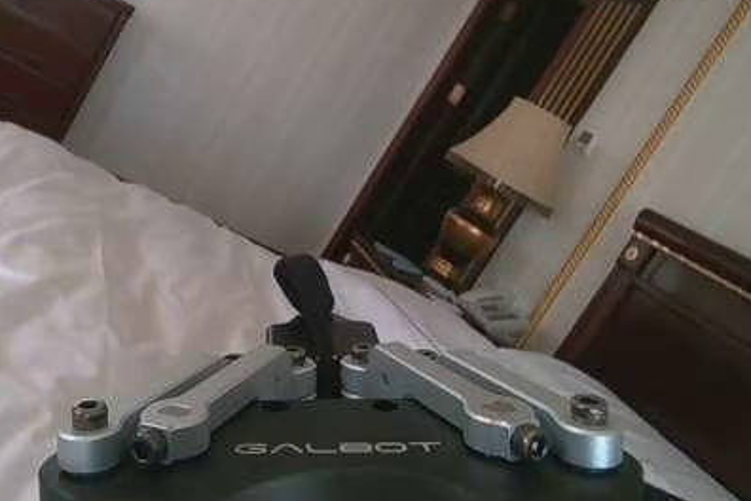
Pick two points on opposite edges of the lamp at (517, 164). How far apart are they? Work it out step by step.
Physical size ≈ 60.3 cm
Edge pixels: (439, 238), (564, 122)
Size in the image = sqrt((564 - 439)^2 + (238 - 122)^2) = 171 px
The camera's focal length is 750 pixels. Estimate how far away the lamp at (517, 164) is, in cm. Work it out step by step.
Depth = focal length * physical size / size in the image = 750 * 60.3 / 171 = 264.5 cm
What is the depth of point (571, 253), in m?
2.576
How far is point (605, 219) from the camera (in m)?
2.513
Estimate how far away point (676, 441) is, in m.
1.976
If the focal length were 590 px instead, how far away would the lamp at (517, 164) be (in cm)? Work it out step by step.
Depth = focal length * physical size / size in the image = 590 * 60.3 / 171 = 208.1 cm
